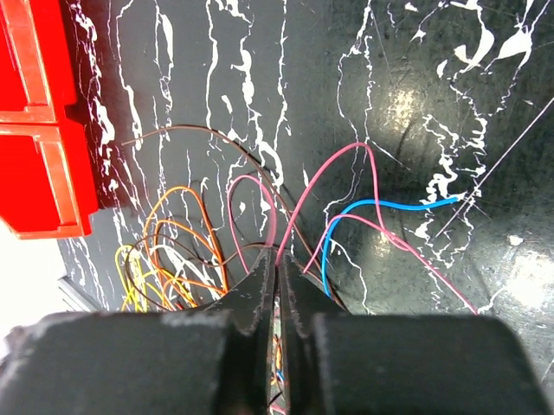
**Say whether the arm needs to shift left or right to align with the red plastic bin at pixel (x=48, y=144).
Options: right | left**
left

**Distance from the jaw tips to the red plastic bin at pixel (x=48, y=144) along the approach axis?
Options: 240 millimetres | 163 millimetres | 353 millimetres | 110 millimetres**
163 millimetres

